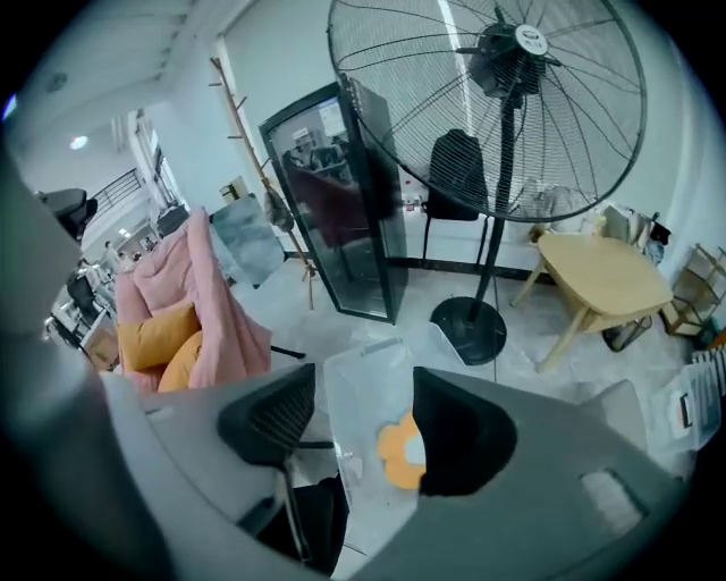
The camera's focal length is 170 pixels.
When the point at x=320, y=184 and the point at x=469, y=367 are compared by camera distance, the farther is the point at x=469, y=367.
Between the point at x=481, y=240 and the point at x=338, y=369, the greater distance from the camera belongs to the point at x=481, y=240.
Measured in 3D, the distance from the point at x=481, y=240 to the point at x=387, y=438 is 109.3 cm.
A string stretched from the point at x=469, y=367 to the point at x=338, y=369 would measure 57.7 cm.
From the camera's viewpoint, the farther of the point at x=303, y=175 and the point at x=480, y=294 is the point at x=480, y=294.
The point at x=303, y=175 lies at a distance from the point at x=480, y=294 of about 81.9 cm.
The camera sees the point at x=387, y=438 at a depth of 50.2 cm.
